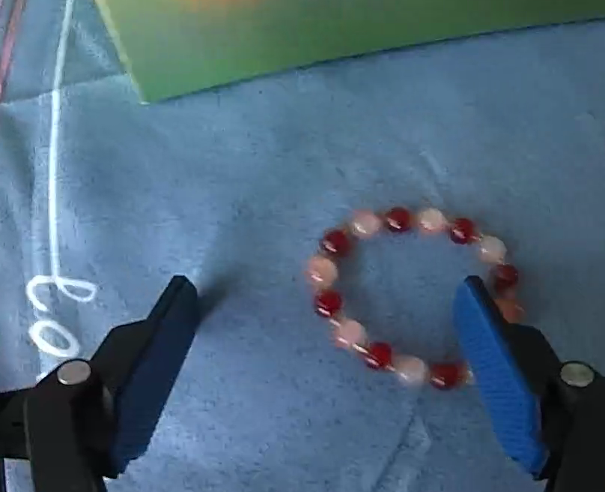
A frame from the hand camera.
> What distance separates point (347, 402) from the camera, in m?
0.119 m
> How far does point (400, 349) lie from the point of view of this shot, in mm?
124 mm
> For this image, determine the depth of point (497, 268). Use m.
0.128 m
